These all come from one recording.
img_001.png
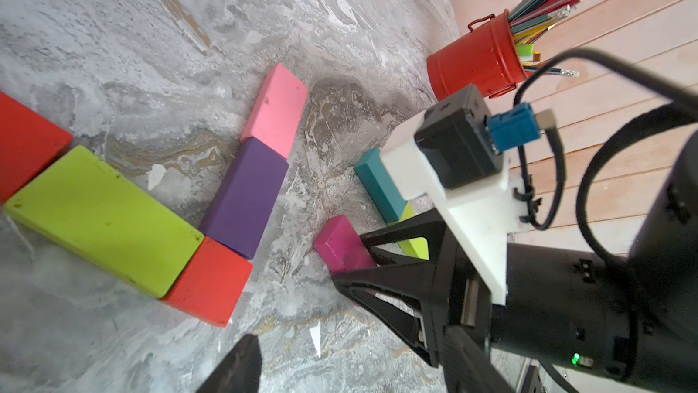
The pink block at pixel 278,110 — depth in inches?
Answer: 7.5 inches.
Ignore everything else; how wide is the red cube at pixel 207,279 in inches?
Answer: 1.1 inches.
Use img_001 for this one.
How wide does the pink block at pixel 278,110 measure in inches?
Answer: 1.2 inches.
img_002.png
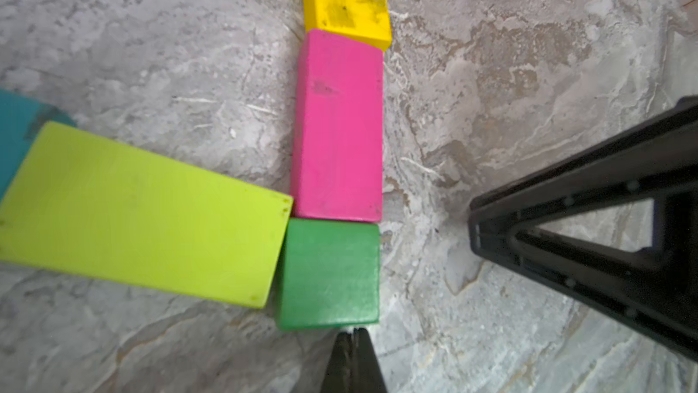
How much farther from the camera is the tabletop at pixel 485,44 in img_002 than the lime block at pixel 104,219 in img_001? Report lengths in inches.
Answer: 1.5 inches.
